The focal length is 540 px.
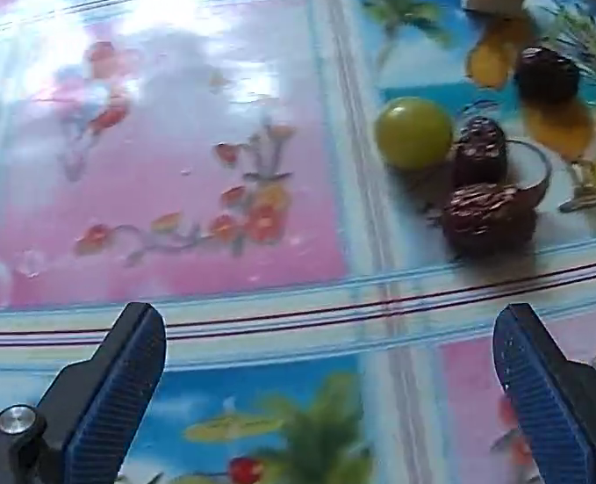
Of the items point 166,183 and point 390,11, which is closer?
point 166,183

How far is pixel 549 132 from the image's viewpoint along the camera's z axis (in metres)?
0.18

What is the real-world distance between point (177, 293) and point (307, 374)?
0.05m

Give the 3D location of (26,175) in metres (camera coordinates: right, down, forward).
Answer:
(-0.102, -0.022, 0.185)

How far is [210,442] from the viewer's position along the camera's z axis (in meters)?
0.14

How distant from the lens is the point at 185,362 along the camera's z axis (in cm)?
15.5

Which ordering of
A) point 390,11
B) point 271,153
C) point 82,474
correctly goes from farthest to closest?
point 390,11 > point 271,153 > point 82,474

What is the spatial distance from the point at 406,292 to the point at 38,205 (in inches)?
5.11

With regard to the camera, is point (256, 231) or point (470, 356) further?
point (256, 231)

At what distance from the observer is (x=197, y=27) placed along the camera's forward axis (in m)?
0.21

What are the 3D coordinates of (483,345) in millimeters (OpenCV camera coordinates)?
(54, 32, 151)

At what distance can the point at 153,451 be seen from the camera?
0.14 m

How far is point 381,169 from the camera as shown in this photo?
0.583 feet

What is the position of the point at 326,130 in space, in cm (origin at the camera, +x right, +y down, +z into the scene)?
(1.0, -3.9, 18.5)

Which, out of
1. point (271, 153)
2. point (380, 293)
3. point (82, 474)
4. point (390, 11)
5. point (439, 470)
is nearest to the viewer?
point (82, 474)

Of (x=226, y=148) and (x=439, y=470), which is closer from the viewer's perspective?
(x=439, y=470)

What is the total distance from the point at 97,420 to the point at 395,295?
10.1cm

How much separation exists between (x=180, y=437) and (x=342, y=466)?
4.6 cm

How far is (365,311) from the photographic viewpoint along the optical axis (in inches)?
6.23

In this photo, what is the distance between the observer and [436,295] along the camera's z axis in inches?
6.26

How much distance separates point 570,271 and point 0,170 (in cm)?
20.7

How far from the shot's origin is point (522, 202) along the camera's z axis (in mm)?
151

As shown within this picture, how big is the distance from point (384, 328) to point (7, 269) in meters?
0.13
